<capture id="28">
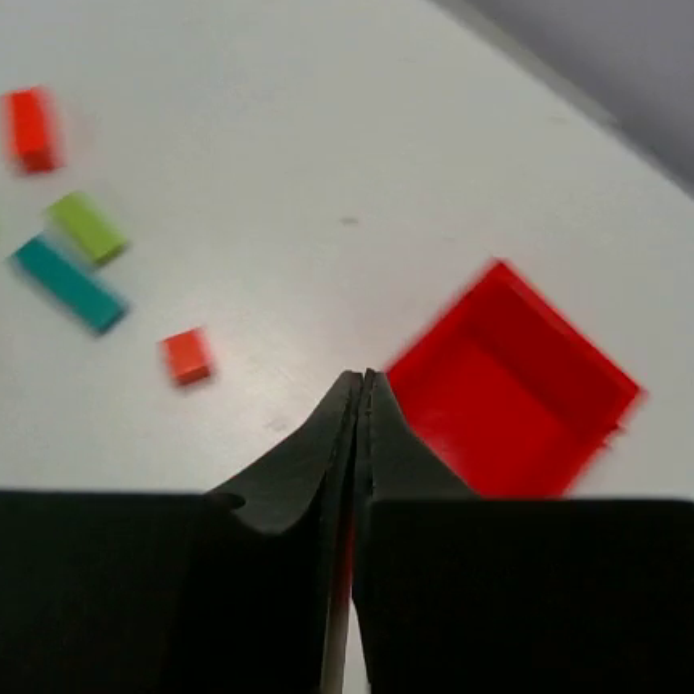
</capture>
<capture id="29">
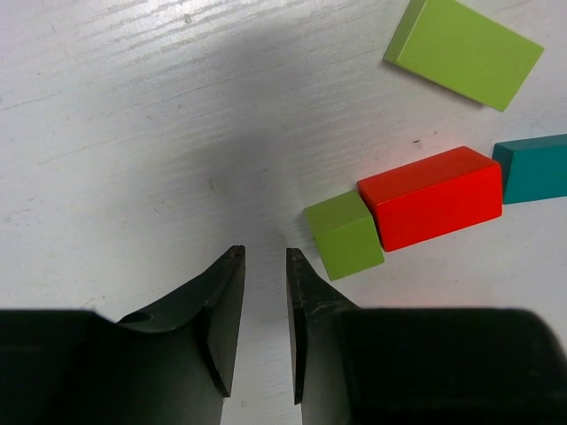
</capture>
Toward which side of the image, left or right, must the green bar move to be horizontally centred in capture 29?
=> left
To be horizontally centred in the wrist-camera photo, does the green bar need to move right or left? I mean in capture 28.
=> right
